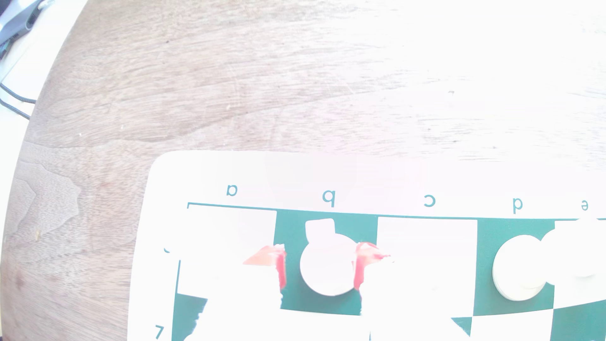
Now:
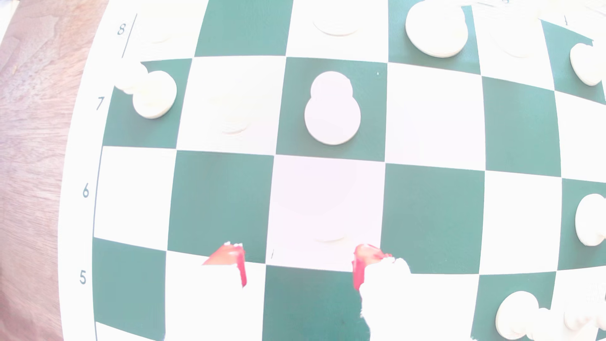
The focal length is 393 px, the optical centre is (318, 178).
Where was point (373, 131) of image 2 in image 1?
out of view
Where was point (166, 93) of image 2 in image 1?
out of view
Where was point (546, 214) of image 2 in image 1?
out of view
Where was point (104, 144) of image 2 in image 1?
out of view
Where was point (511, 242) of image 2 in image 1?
out of view
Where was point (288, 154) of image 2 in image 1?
out of view
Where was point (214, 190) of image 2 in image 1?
out of view
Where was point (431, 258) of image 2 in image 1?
out of view
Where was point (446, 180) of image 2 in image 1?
out of view
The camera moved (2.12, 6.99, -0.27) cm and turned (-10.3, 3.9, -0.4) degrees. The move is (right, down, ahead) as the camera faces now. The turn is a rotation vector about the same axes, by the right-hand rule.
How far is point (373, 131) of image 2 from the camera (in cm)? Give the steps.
In image 1: out of view, so can't triangulate
Depth ≈ 13.2 cm
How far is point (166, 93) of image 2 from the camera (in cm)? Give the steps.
In image 1: out of view, so can't triangulate
Depth ≈ 13.4 cm
